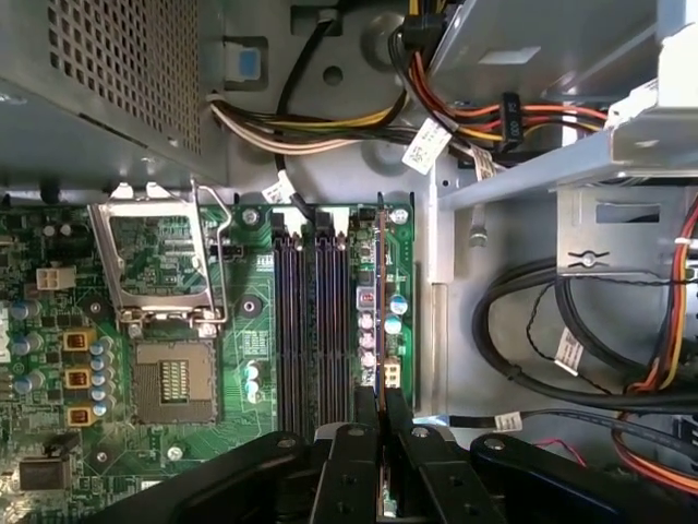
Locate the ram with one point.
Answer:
(378, 306)

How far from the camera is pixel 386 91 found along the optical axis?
21.6 cm

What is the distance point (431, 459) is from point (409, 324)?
0.379 feet

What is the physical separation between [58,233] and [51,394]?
79mm

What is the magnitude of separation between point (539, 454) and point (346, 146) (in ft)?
0.536

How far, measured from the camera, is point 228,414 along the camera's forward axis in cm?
21.3

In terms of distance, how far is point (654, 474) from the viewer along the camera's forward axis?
0.189 metres

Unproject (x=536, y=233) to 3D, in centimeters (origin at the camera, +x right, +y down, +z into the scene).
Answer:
(9.8, -1.8, 22.6)

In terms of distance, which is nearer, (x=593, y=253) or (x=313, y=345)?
(x=593, y=253)

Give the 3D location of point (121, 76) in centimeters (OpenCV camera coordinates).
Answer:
(-5.9, -4.9, 11.0)

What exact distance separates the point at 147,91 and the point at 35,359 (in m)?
0.158

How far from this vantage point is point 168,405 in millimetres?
210

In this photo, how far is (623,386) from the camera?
0.221 metres

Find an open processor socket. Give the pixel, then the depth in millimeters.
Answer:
(175, 377), 210 millimeters

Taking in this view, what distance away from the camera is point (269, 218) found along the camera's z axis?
20.8cm

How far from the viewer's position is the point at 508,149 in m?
0.190

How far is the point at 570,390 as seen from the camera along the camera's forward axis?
0.211 m

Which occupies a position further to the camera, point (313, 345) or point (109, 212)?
point (313, 345)

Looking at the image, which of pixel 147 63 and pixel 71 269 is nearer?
pixel 147 63
